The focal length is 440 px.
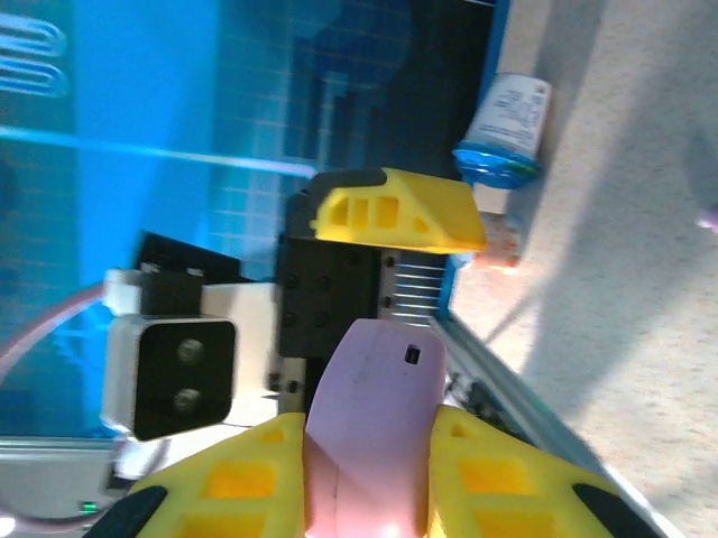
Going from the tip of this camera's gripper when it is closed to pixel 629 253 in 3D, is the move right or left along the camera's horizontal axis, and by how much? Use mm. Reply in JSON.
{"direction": "right", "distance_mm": 221}

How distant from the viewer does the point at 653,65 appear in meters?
0.354

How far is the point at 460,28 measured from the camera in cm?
67.8

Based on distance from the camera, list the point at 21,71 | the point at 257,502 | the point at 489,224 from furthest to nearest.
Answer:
the point at 21,71
the point at 489,224
the point at 257,502

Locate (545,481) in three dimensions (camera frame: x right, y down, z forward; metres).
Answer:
(0.028, 0.031, 0.065)

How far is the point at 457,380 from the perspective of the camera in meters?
0.653

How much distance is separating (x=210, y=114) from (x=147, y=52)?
116 millimetres

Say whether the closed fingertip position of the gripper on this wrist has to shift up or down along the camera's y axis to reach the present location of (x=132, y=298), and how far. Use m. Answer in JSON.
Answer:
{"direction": "up", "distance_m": 0.025}

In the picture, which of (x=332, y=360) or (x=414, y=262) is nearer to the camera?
(x=332, y=360)

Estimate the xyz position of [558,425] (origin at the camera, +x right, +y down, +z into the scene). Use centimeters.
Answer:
(19.3, 14.9, 42.7)

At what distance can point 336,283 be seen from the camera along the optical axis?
0.642ft

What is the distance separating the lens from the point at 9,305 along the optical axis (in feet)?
2.256

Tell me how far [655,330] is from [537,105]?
272 mm

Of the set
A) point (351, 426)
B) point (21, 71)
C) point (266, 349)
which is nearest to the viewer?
point (351, 426)

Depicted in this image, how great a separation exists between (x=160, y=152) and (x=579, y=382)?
24.92 inches

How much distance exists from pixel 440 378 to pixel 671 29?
1.299 ft

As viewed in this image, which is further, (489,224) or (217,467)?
(489,224)

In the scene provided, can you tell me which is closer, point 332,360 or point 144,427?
point 332,360

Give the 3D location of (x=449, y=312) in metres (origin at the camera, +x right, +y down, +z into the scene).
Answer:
(0.146, 0.064, 0.727)

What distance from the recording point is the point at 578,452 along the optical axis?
396 millimetres

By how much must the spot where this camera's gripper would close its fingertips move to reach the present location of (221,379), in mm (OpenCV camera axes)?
(-55, 6, 75)

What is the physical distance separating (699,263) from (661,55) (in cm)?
17.5

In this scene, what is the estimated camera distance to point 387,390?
8.7 cm

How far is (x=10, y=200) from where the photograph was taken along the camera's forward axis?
646 millimetres

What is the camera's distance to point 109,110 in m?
0.634

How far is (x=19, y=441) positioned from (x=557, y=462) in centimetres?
94.9

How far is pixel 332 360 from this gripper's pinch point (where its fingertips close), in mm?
18
